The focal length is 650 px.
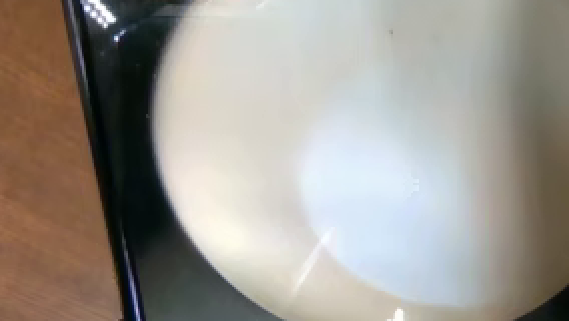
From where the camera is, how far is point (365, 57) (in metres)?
0.08

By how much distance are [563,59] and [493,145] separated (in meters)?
0.01

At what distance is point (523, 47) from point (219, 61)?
0.04m

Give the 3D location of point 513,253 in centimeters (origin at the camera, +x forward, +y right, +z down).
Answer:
(8.3, 3.0, 1.2)

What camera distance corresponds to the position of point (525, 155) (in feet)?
0.25

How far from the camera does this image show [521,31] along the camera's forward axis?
0.07 meters

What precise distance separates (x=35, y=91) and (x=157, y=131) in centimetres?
28.2

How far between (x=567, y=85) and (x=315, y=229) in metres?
0.04

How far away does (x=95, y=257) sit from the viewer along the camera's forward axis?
14.65 inches

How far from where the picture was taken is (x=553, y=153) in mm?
77

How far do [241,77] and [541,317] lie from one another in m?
0.05

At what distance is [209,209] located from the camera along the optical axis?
0.284 feet

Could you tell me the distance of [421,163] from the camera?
0.262 ft

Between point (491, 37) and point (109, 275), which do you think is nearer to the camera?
point (491, 37)

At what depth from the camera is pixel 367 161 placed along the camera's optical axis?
8.1 centimetres

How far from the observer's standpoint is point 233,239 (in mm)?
88

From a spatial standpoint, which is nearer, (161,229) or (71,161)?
(161,229)

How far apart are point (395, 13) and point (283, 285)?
0.129 feet

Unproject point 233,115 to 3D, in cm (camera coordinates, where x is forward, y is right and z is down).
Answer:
(8.1, -0.6, -0.6)

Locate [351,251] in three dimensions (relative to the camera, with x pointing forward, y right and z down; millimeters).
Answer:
(86, 9, 12)

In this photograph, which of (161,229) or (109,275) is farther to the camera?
(109,275)
